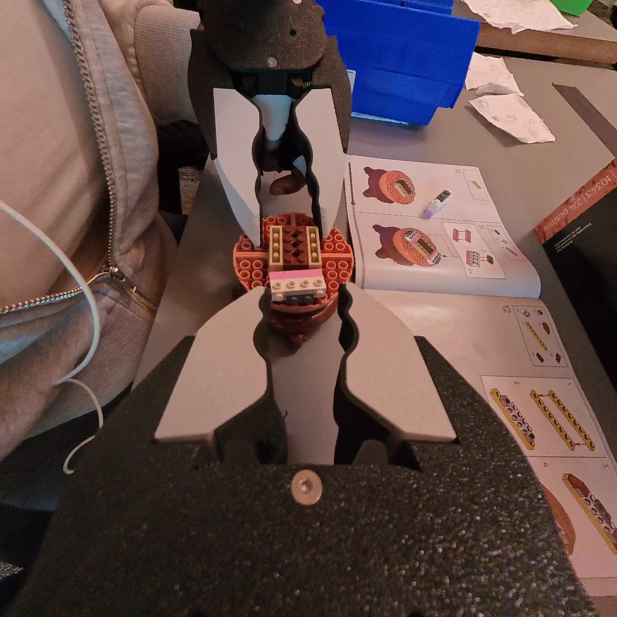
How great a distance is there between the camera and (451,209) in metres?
0.292

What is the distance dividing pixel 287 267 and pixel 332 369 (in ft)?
0.282

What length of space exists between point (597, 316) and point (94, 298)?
0.395 metres

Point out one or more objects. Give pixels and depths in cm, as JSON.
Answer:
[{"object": "blue bin", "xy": [400, 60], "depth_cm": 29.8}, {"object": "model", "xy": [337, 263], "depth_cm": 17.8}]

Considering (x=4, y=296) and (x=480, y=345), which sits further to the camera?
(x=480, y=345)

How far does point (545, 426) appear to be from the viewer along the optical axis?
189 mm

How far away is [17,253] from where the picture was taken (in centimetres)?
12.5

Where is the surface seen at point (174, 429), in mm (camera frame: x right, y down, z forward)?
(-33, 29, 63)

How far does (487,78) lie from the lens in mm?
452

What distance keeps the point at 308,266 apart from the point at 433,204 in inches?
7.54

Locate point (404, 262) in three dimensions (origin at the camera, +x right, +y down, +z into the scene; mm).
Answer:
(89, -43, 239)

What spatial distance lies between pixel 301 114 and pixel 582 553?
0.318 metres

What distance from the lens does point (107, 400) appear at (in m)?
0.214

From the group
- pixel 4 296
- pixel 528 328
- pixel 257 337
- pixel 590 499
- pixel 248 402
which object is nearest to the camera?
pixel 248 402

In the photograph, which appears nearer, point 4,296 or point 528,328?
point 4,296

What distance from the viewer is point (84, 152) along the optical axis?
0.511 feet

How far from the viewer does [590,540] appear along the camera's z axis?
0.522 feet

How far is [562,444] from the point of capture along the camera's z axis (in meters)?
0.184
